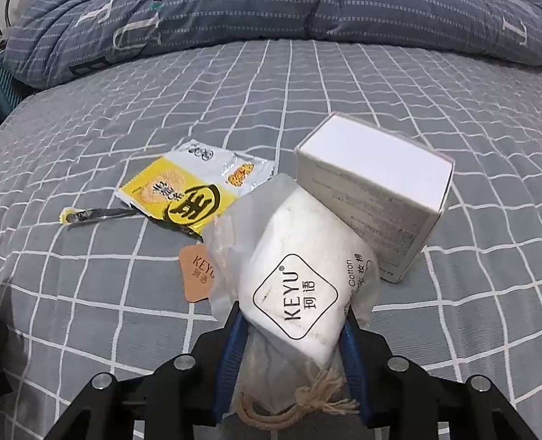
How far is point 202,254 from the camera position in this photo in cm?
17.3

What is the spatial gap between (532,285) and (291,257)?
189mm

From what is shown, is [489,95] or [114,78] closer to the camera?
[489,95]

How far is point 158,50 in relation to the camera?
0.571m

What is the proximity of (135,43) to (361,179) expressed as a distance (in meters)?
0.719

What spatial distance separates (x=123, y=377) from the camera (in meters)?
0.129

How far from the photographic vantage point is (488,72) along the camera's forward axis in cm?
45.6

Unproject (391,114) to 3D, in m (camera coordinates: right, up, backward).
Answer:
(0.135, 0.124, -0.288)

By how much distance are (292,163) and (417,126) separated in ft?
0.521

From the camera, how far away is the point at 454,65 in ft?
1.482

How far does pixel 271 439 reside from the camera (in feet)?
0.338

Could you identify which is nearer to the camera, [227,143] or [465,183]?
[465,183]

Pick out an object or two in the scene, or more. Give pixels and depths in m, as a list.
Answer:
- brown tag (196, 277): 0.165 m
- yellow snack wrapper (191, 190): 0.202 m
- white cardboard box (375, 190): 0.112 m

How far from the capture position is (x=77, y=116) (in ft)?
1.338

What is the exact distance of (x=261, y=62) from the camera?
0.446 metres

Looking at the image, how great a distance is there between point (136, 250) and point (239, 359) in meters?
0.133

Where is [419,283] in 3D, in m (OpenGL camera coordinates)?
(0.088, -0.037, -0.149)

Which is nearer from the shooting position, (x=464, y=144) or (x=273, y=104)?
(x=464, y=144)
